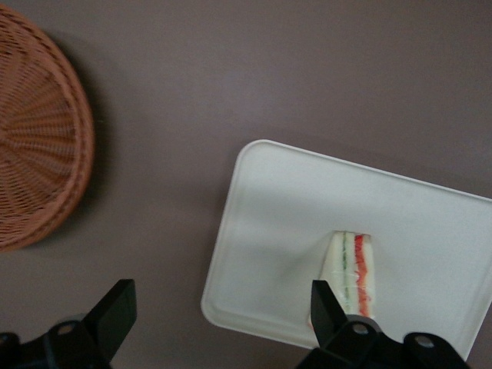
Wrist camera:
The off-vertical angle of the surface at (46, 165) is 88 degrees.
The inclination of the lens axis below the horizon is 81 degrees.
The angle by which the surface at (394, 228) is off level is 0 degrees.
